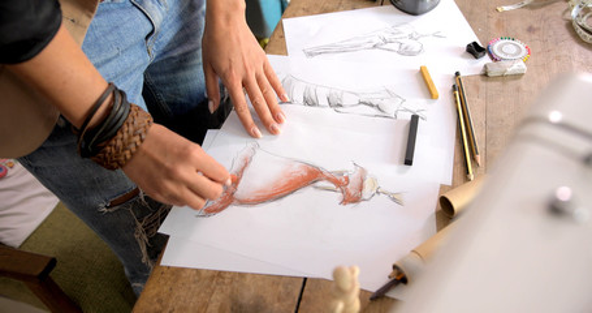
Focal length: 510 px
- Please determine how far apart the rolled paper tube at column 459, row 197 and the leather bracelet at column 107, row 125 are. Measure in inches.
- approx 15.0 inches
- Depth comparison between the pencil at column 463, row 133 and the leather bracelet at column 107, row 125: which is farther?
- The more distant is the pencil.
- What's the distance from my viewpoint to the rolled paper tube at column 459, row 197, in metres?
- About 0.537 metres.
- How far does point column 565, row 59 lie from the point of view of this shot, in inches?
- About 27.3 inches.
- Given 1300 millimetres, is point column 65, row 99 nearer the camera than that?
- Yes.
